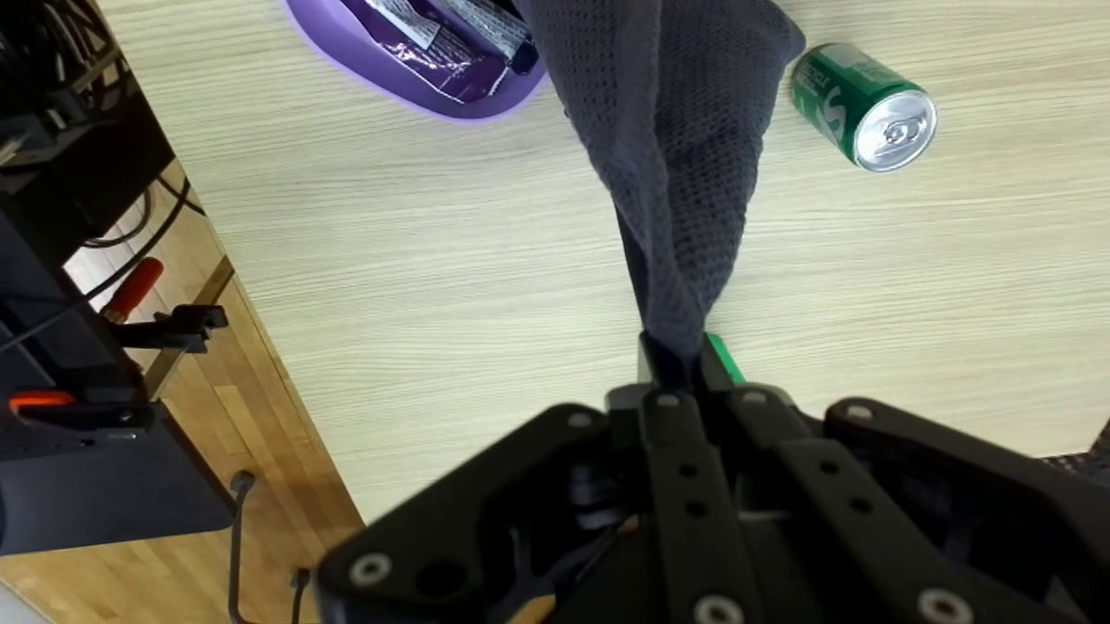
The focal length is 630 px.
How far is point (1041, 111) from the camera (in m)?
0.509
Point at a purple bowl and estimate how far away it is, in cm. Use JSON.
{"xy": [329, 27], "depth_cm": 41.5}
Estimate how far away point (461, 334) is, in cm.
61.0
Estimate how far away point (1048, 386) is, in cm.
71.9
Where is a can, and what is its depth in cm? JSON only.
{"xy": [869, 109], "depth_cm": 38.4}
